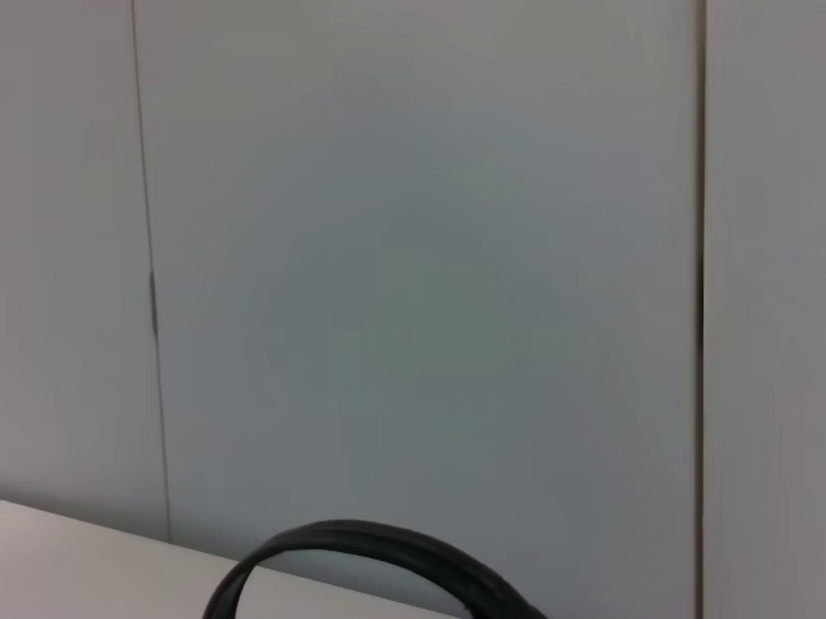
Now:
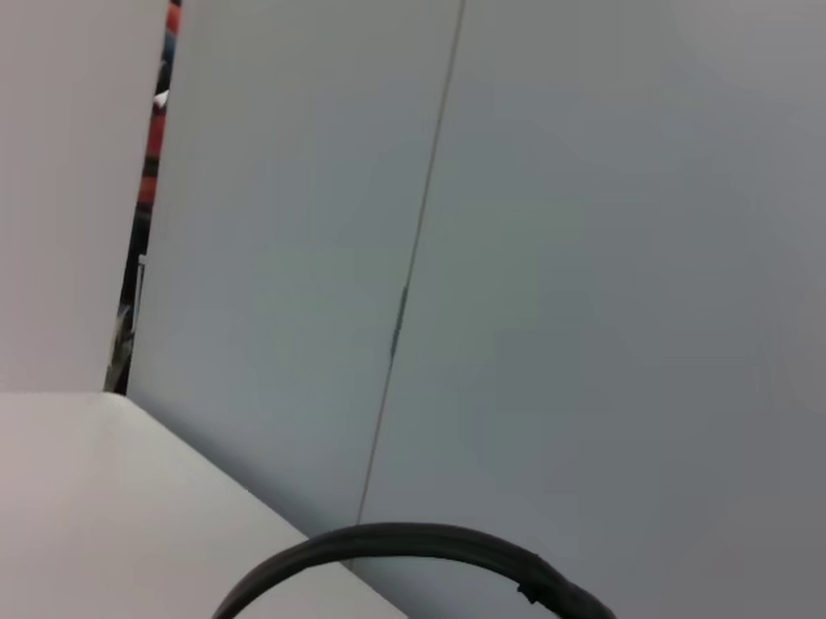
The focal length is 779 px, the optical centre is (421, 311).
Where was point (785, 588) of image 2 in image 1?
[507, 409]
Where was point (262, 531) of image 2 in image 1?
[74, 539]
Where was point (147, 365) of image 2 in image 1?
out of view
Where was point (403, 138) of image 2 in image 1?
[108, 132]
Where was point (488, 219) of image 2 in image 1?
[207, 187]
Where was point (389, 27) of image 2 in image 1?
[66, 33]
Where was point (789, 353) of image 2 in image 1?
[463, 228]
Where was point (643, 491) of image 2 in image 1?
[392, 375]
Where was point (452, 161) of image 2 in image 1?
[160, 143]
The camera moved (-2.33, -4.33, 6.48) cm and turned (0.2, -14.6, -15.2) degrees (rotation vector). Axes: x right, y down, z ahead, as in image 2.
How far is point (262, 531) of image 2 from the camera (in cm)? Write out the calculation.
Same point in image 1: (74, 539)
Lens distortion: small
Without the rotation = (74, 539) rotated by (-0.2, 14.6, 15.2) degrees = (247, 457)
Parallax in y = 457 - 531 = -74 px
Pixels from centre = 457 - 311 = 146 px
Depth = (focal length · move down - pixels from centre · move ahead) / parallax = (779 · (-4.33) - 146 · 6.48) / (-74) = (-3373.07 - 946.08) / (-74) = -4319.15 / (-74) = 58.4 cm
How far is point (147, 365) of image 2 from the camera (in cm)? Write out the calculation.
Same point in image 1: out of view, so can't triangulate
Depth by eye ≈ 81.6 cm
